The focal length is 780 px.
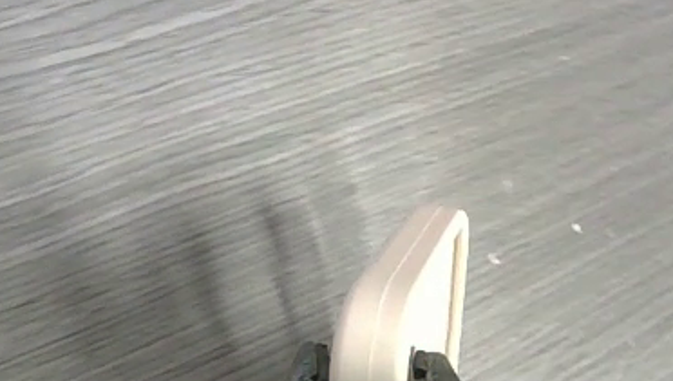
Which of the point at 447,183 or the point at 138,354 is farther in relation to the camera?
the point at 447,183

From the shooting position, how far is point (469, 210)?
23.1cm

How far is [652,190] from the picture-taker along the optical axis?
26.5 centimetres

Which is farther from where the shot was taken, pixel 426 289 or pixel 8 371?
pixel 8 371

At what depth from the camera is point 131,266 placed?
18.7cm

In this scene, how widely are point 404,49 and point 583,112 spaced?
2.72 inches

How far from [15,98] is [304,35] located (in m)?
0.071

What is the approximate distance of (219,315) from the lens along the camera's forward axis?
197 mm

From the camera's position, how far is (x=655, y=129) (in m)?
0.265

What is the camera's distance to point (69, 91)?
0.182 metres

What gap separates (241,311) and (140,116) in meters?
0.054

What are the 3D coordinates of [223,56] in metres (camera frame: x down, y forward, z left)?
(-0.032, 0.197, 0.027)

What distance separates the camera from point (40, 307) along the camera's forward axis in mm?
179

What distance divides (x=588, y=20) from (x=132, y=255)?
15.9 centimetres

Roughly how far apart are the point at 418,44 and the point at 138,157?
84mm

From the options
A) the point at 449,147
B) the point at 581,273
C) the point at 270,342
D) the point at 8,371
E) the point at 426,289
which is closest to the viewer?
the point at 426,289

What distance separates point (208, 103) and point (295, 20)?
0.032 meters

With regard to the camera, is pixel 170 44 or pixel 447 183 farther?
pixel 447 183

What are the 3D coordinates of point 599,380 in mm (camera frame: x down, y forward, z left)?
(65, 257, -90)

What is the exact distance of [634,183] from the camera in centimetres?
26.1

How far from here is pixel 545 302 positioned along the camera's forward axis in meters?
0.245

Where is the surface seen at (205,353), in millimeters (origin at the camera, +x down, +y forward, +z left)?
(41, 195, 32)

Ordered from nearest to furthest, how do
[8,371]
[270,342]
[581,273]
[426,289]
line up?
1. [426,289]
2. [8,371]
3. [270,342]
4. [581,273]
